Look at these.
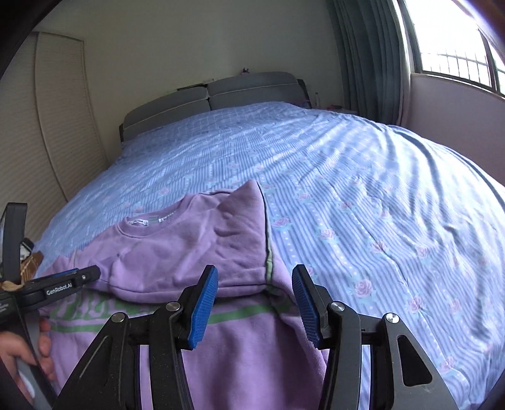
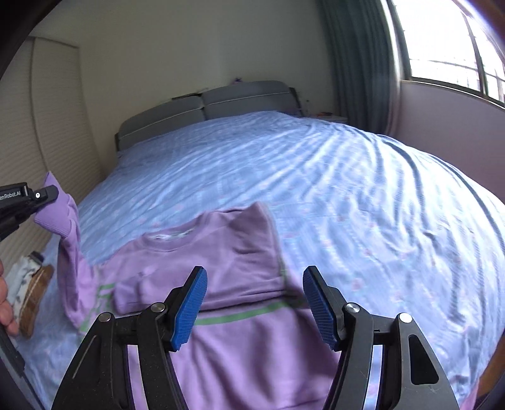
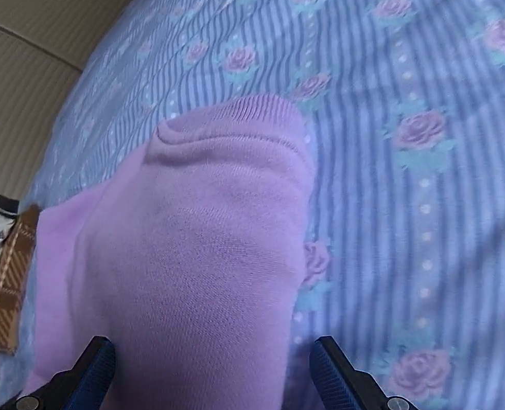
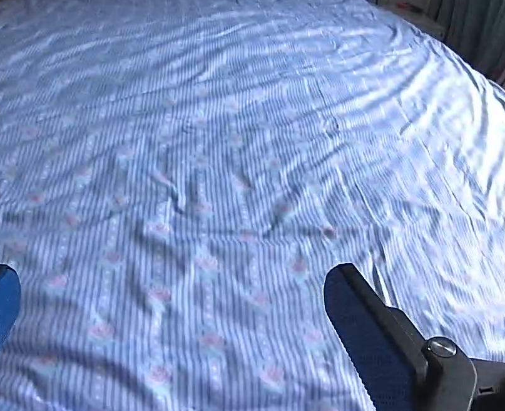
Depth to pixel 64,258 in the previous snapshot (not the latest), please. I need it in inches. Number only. 6.4
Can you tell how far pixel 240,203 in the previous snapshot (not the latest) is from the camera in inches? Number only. 3.9
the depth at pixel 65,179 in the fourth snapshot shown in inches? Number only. 17.3
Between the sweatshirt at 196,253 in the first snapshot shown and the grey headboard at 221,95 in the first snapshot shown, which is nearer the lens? sweatshirt
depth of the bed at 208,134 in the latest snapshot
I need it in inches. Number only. 21.9
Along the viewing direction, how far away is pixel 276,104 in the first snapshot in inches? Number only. 50.8
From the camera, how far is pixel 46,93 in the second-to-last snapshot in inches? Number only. 46.3
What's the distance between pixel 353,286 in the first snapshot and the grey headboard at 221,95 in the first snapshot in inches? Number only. 71.5
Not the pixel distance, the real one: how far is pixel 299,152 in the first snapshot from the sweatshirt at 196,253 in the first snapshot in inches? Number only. 13.7
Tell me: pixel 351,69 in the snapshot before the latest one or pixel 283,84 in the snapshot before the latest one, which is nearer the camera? pixel 351,69 in the snapshot before the latest one
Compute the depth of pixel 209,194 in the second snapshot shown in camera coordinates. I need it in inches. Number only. 17.8
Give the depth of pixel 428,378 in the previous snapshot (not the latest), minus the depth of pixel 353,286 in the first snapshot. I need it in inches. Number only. -3.5
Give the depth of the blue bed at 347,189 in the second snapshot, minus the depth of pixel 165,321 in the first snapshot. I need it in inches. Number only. 13.1
